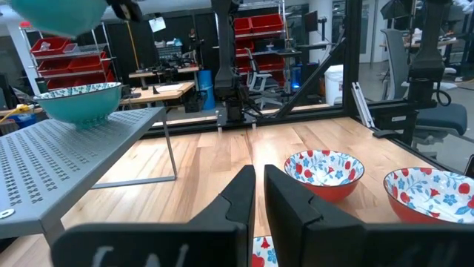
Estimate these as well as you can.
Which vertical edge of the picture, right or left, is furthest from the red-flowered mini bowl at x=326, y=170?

left

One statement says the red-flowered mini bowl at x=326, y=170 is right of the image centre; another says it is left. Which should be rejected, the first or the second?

the second

